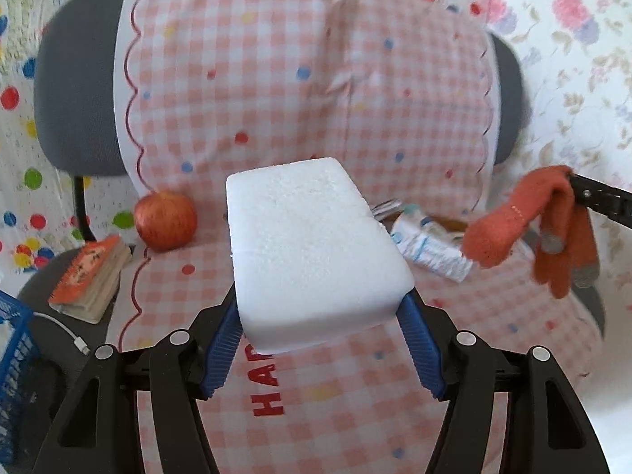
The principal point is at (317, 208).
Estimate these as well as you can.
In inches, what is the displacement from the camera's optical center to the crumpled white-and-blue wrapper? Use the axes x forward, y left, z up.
(12.1, -5.1, -1.7)
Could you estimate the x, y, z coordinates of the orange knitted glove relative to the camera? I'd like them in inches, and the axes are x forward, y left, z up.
(5.2, -4.6, -0.3)
